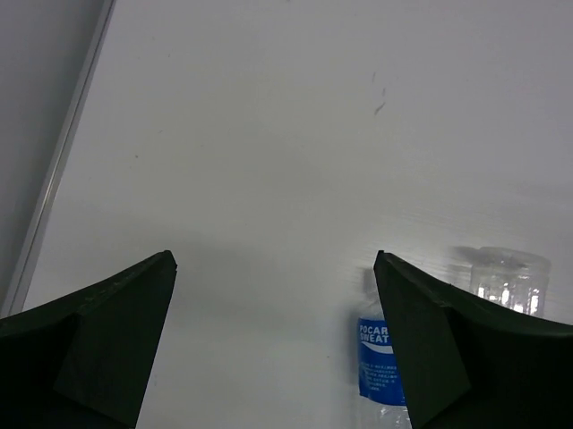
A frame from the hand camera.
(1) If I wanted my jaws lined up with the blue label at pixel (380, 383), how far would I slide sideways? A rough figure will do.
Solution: Right 8 cm.
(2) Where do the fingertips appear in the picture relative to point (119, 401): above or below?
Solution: Above.
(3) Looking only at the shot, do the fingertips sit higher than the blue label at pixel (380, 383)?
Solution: Yes.
